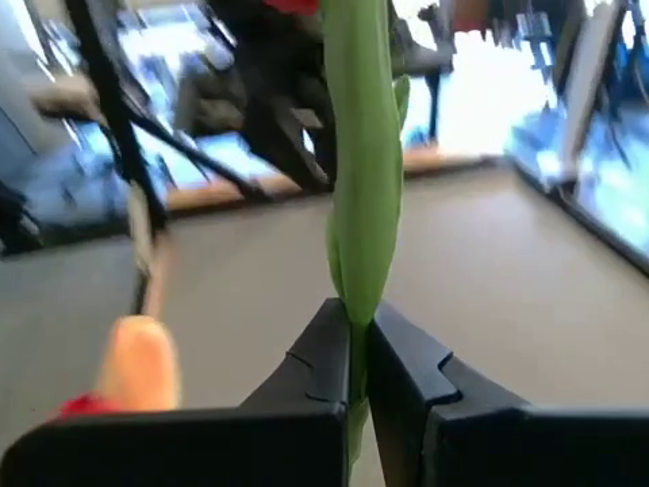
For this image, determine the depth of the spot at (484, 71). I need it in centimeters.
372.5 cm.
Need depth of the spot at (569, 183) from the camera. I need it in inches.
32.9 in.
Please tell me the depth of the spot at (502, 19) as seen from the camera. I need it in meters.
2.308 m.
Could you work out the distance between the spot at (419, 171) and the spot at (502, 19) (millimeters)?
1870 mm.
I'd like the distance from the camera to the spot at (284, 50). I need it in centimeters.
35.5 cm.
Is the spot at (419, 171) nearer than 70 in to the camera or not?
Yep.
